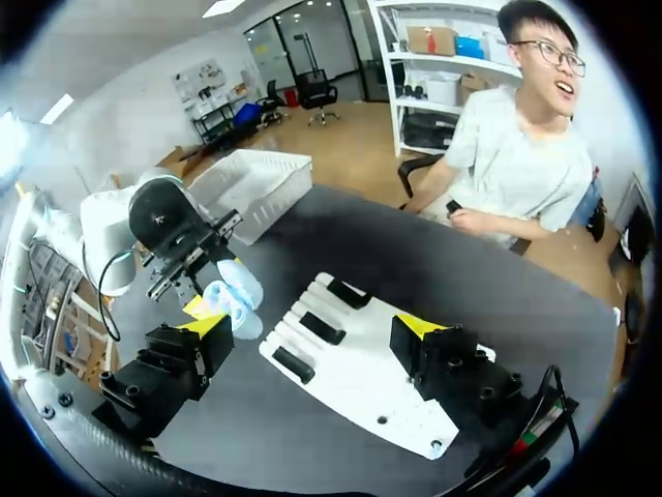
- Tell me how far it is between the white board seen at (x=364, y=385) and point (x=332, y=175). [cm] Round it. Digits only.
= 187
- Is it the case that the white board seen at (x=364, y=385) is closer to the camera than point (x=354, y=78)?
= Yes.
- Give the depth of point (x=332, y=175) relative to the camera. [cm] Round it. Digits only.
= 193
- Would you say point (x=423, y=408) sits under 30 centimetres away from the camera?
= Yes.
